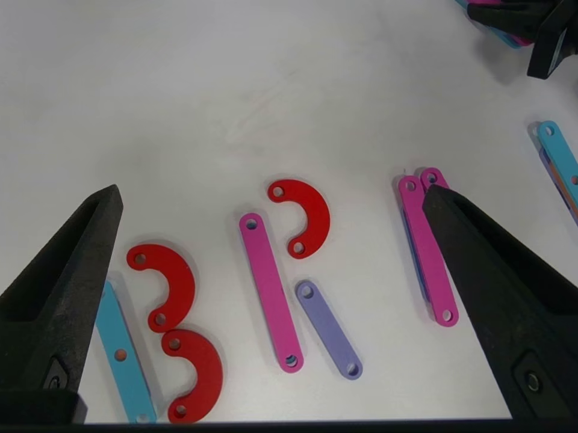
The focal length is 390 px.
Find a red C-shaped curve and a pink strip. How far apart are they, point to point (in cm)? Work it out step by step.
Red C-shaped curve: at (149, 256), depth: about 31.2 cm
Pink strip: at (269, 286), depth: about 31.5 cm
Gap in the image plane: about 10.0 cm
Depth gap = 31.5 - 31.2 = 0.3 cm
Distance = sqrt(gap in the image plane^2 + depth gap^2) = sqrt(10.0^2 + 0.3^2) = 10.0 cm
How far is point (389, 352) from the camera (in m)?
0.322
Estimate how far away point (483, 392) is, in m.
0.323
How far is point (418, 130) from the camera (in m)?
0.355
